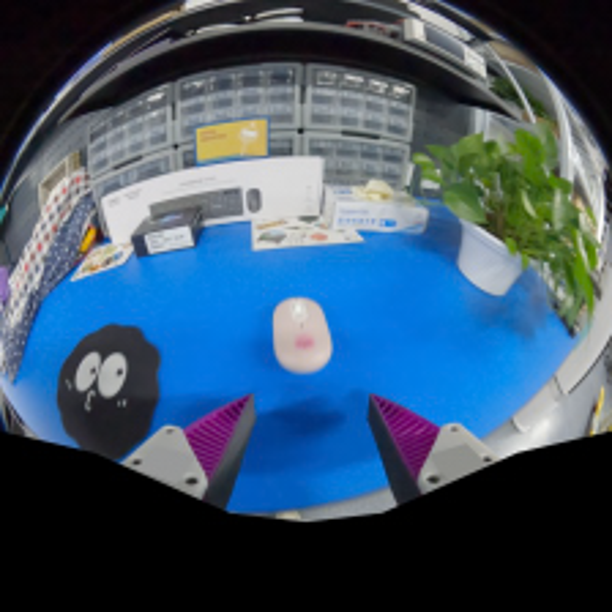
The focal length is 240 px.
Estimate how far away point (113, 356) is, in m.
0.227
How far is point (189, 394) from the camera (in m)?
0.212
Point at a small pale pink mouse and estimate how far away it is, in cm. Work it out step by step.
Location: (301, 340)
Edge pixels: (274, 336), (329, 336)
Span in pixels = 329 − 274 = 55 px
Real span ≈ 5.5 cm
Distance = focal length × real span / span in pixels = 240 × 5.5 / 55 = 24.0 cm
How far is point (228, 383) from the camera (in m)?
0.226
